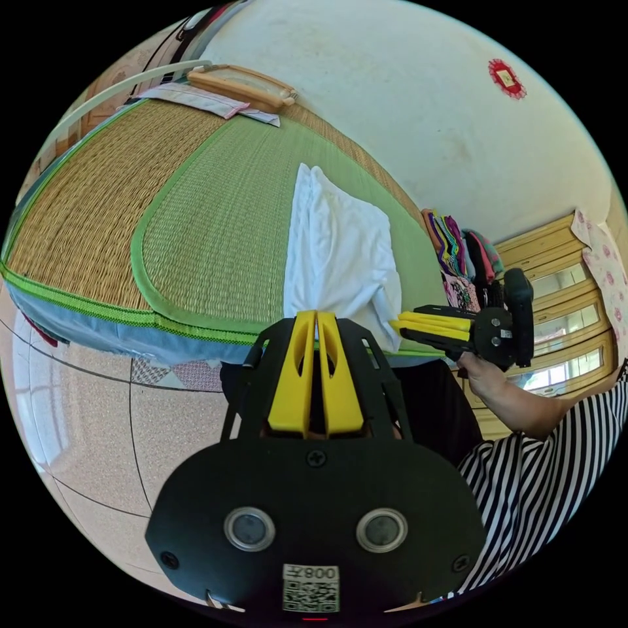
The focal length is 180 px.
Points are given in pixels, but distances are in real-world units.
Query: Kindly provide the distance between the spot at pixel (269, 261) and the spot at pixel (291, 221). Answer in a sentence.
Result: The spot at pixel (291, 221) lies at a distance from the spot at pixel (269, 261) of about 12.4 centimeters.
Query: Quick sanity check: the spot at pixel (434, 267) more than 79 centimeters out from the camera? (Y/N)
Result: Y
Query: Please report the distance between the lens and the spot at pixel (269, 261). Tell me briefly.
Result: The depth of the spot at pixel (269, 261) is 29.4 centimeters.
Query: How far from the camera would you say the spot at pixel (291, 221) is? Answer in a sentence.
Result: Judging by eye, the spot at pixel (291, 221) is 35.0 centimeters from the camera.
